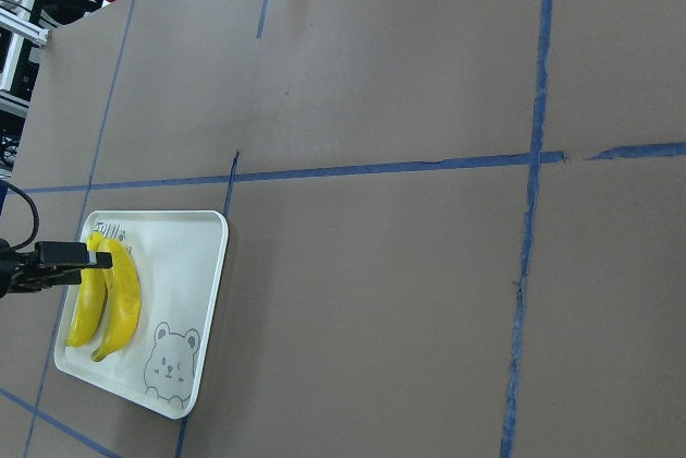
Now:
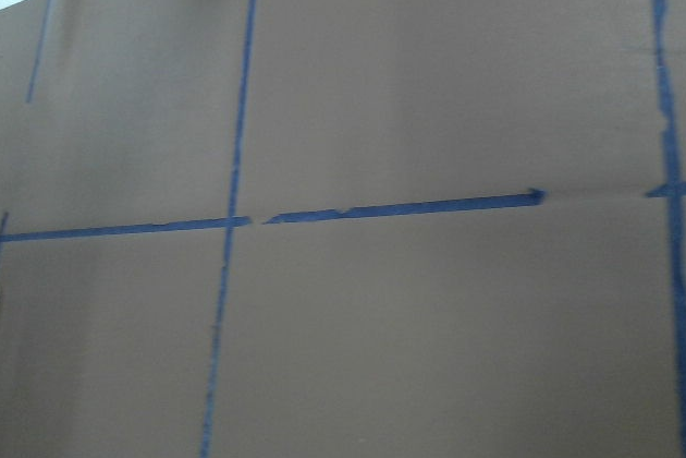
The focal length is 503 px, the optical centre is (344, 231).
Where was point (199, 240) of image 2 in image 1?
[489, 179]
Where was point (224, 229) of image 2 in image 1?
[527, 165]
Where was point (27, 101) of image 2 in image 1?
[258, 37]
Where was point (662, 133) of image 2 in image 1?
out of view
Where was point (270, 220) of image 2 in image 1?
[595, 156]
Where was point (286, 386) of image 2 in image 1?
[634, 361]
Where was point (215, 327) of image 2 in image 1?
[515, 282]
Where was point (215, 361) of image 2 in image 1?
[517, 322]
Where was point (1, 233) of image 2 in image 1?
[233, 173]
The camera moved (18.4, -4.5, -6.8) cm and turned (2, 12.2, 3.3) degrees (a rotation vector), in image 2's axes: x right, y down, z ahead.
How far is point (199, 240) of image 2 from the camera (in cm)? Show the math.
In image 1: (489, 179)
Lens distortion: small
Without the rotation = (489, 179) rotated by (-2, -12.2, -3.3) degrees = (375, 193)
Shift in x = 375 - 199 = 176 px
Pixels from centre = 375 - 344 = 31 px
Depth = (focal length · move right - pixels from centre · move ahead) / shift = (503 · 18.4 - 31 · (-6.8)) / 176 = (9255.2 - (-210.8)) / 176 = 9466 / 176 = 53.8 cm
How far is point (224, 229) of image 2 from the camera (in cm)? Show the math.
In image 1: (527, 165)
Lens distortion: small
Without the rotation = (527, 165) rotated by (-2, -12.2, -3.3) degrees = (409, 179)
Shift in x = 409 - 224 = 185 px
Pixels from centre = 409 - 344 = 65 px
Depth = (focal length · move right - pixels from centre · move ahead) / shift = (503 · 18.4 - 65 · (-6.8)) / 185 = (9255.2 - (-442)) / 185 = 9697.2 / 185 = 52.4 cm
